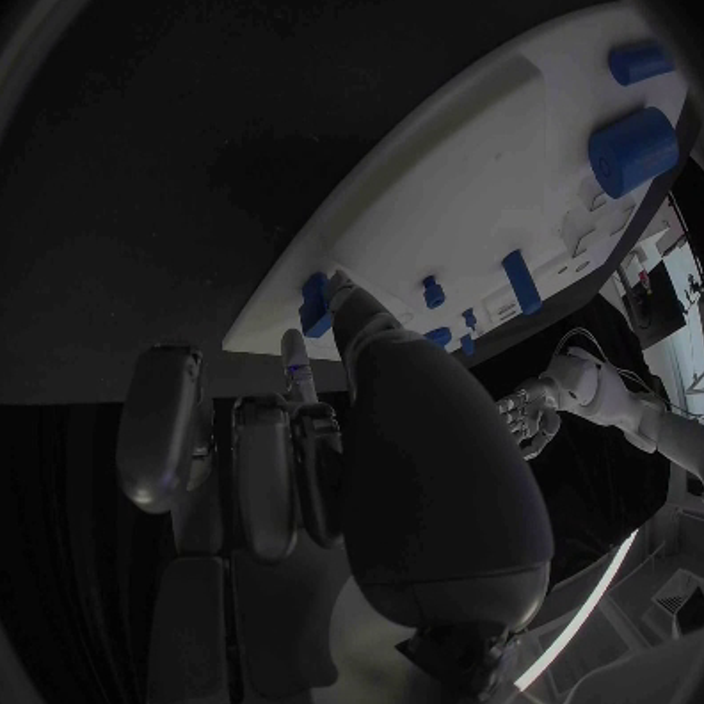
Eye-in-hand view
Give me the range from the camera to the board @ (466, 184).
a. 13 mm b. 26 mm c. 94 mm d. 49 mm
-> c
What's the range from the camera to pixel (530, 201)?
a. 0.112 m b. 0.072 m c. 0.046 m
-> a
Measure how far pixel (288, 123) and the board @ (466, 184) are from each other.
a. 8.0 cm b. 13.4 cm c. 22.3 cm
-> a
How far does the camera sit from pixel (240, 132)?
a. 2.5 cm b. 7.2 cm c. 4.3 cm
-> b
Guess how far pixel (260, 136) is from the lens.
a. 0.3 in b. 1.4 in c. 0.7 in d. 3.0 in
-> d
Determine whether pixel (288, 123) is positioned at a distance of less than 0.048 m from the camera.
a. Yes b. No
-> b
